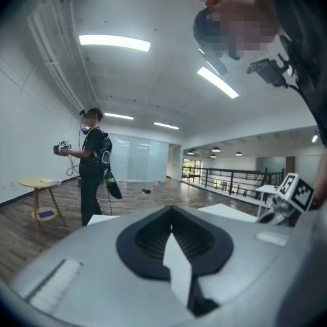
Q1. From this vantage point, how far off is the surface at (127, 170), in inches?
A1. 174.8 in

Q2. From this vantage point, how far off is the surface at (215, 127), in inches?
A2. 136.9 in

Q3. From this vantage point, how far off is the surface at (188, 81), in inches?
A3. 90.9 in

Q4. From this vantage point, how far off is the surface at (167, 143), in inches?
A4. 202.6 in

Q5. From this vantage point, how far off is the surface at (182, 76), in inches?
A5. 84.7 in

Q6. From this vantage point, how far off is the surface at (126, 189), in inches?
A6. 126.1 in

